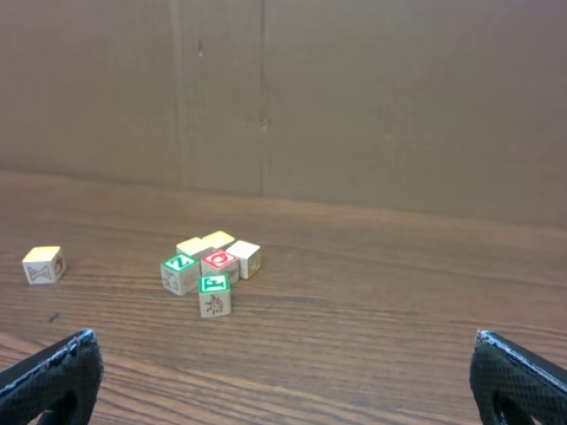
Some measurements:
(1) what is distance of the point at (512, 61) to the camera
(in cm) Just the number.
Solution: 49.1
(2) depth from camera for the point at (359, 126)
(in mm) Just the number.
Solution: 570
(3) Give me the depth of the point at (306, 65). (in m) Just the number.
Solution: 0.551
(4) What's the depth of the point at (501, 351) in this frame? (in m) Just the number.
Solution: 0.082
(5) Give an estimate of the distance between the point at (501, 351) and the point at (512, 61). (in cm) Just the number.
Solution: 52.9
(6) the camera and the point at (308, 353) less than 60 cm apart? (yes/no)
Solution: yes
